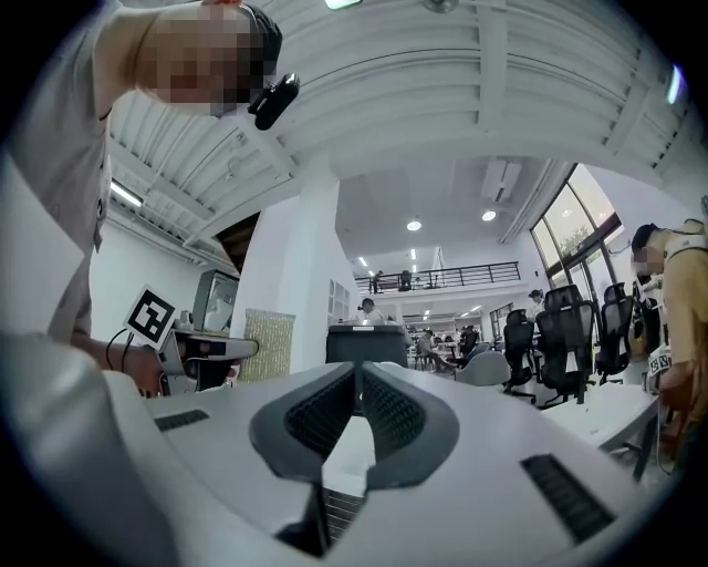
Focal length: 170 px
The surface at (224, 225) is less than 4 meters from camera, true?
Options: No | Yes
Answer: Yes
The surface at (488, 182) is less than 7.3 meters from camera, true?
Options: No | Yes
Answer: Yes
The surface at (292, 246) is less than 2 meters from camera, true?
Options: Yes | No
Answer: Yes
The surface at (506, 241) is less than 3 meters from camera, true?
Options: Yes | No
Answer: No
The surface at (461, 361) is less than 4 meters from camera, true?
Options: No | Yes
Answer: Yes
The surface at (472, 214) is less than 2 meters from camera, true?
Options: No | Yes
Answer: No
